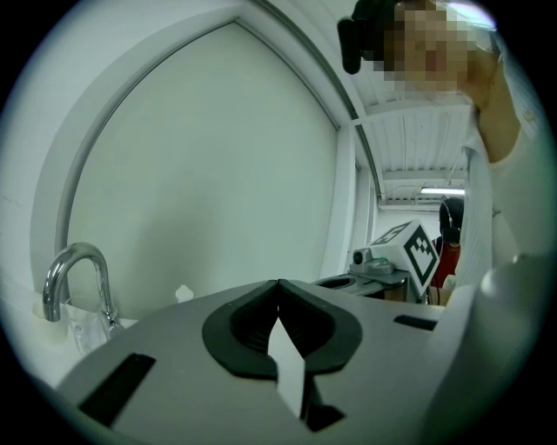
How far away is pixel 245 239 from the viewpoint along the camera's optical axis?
1.888 feet

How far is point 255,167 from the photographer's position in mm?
593

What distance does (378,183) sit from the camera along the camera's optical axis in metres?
2.186

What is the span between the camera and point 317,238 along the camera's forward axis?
1.013 m

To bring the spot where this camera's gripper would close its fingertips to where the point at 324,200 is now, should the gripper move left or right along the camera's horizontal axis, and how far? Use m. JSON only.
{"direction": "right", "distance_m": 0.400}

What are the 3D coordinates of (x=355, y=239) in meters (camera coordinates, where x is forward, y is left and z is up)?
(1.657, -1.106, -0.273)

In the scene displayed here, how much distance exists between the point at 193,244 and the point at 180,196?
0.173 metres

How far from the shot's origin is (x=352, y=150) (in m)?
1.198

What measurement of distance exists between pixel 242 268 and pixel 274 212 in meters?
0.322

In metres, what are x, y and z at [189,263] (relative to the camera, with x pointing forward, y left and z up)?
(0.409, 0.311, -0.158)

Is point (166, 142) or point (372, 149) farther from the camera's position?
point (372, 149)

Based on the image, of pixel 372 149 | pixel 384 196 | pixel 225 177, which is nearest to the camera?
pixel 225 177

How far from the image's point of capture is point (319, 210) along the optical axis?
3.359 feet

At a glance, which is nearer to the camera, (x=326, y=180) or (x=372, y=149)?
(x=326, y=180)

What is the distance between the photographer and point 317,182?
38.96 inches

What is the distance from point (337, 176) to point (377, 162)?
1205mm

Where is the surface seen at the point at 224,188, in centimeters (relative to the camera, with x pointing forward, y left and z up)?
(49.6, 20.3, 12.7)

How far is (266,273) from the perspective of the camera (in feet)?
2.204

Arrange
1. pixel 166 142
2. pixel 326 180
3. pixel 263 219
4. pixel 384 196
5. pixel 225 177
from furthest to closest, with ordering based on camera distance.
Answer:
1. pixel 384 196
2. pixel 326 180
3. pixel 263 219
4. pixel 225 177
5. pixel 166 142

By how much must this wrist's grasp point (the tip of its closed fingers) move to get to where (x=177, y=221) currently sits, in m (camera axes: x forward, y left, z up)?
(0.270, 0.340, 0.049)

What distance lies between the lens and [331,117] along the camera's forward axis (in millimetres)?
1162

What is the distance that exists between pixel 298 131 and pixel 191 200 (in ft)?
2.715

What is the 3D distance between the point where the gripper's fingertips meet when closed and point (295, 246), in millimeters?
737

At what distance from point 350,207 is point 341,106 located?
106.3 cm

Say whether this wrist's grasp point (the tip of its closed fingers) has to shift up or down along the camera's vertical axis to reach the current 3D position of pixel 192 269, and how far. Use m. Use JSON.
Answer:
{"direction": "down", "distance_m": 0.130}

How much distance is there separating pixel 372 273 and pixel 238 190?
1.727 ft
